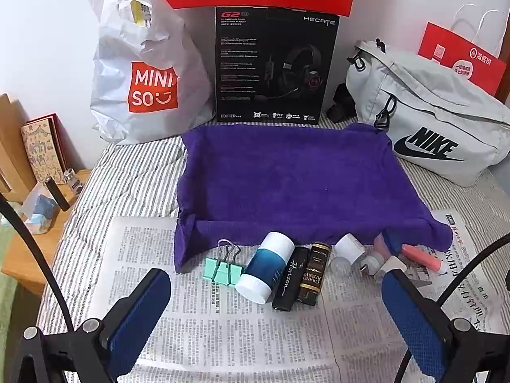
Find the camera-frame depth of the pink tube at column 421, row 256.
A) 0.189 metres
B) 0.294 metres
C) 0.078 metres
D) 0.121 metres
B)
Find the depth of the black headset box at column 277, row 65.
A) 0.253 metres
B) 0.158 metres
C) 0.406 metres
C)
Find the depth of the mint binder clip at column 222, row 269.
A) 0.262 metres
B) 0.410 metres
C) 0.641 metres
A)
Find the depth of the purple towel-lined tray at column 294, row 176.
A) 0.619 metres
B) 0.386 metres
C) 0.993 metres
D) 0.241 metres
B)
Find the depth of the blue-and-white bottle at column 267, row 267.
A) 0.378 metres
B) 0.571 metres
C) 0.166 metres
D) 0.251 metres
D)
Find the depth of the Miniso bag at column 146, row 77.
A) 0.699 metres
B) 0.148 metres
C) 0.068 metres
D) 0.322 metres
D)
